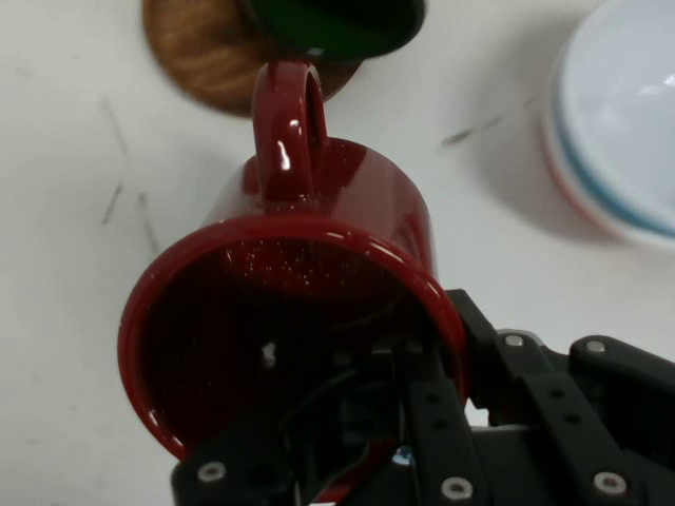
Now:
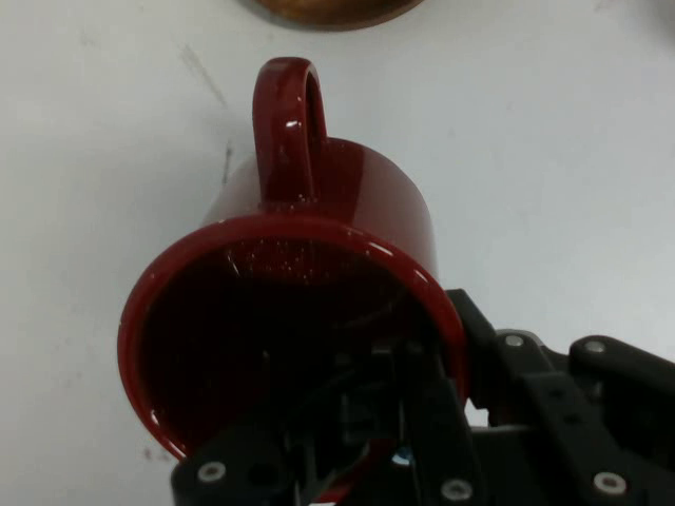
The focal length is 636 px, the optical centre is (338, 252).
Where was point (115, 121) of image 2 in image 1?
[28, 144]
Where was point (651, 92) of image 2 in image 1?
[465, 223]
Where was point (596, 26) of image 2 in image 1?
[434, 163]
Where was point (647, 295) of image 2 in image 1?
hidden
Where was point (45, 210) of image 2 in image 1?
out of view
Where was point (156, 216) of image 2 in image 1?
[42, 231]
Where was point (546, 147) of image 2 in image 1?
hidden
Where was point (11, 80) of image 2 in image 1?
out of view
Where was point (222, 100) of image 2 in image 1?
[124, 148]
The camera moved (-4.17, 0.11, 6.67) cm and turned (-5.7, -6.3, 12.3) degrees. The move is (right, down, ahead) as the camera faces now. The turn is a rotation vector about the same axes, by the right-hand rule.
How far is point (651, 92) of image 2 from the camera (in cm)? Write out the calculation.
Match in image 1: (465, 223)
Lens distortion: small
Without the rotation = (465, 223) rotated by (5.7, 6.3, -12.3) degrees = (525, 123)
Disparity in x = 525 - 651 = -126 px
Pixels from centre = 525 - 338 = 187 px
Depth = (focal length * move right - pixels from centre * move ahead) / disparity = (636 * (-4.17) - 187 * 6.67) / (-126) = (-2652.12 - 1247.29) / (-126) = -3899.41 / (-126) = 30.9 cm
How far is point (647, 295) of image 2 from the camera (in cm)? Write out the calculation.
Match in image 1: hidden, so can't triangulate
Depth ~ 32.3 cm
